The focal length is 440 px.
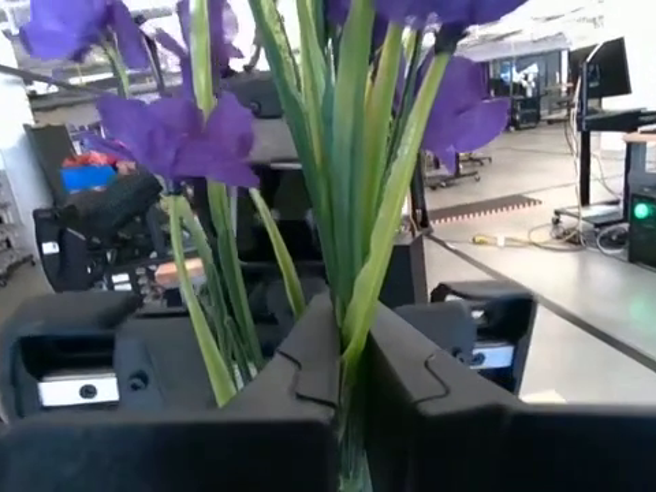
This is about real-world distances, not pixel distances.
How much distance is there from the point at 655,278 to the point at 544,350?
3.850 ft

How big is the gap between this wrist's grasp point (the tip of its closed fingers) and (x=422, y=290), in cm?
278.0

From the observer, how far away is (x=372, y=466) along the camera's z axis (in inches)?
3.26

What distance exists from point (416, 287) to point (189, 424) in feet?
8.98

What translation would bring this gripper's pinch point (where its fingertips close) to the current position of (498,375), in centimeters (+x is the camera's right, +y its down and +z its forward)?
(5.7, 2.7, 4.7)

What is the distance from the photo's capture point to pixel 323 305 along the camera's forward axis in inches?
3.80

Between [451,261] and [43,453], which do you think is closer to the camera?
[43,453]

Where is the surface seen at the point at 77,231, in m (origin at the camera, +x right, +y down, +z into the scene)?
(-1.071, -0.061, 1.802)

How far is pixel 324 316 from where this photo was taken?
0.296 ft

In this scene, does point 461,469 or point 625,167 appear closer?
point 461,469

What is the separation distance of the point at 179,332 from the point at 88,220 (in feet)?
6.67

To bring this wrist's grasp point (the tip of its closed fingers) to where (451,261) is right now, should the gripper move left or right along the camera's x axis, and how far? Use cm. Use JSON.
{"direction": "right", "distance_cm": 99.5}

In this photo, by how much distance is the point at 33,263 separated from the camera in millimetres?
4569

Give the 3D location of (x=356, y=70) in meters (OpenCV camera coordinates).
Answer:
(0.005, -0.033, 0.083)

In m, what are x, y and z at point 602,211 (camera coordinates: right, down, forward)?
(2.258, -0.290, 3.862)

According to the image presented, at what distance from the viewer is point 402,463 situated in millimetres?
67

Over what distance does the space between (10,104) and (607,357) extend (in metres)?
5.30

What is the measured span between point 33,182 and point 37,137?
1.526ft

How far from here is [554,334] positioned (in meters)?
2.52

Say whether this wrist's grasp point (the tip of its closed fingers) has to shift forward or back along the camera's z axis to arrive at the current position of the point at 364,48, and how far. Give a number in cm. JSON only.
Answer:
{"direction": "back", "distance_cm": 2.8}

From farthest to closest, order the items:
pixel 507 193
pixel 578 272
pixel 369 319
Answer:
pixel 507 193
pixel 578 272
pixel 369 319

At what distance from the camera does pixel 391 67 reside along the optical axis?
8.5 centimetres

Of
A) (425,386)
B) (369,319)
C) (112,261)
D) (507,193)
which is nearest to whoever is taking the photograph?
(425,386)

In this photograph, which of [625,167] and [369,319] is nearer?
[369,319]

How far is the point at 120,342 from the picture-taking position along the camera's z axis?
5.15 inches

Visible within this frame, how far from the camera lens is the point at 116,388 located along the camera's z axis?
0.13 m

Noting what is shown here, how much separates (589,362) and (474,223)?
7.967ft
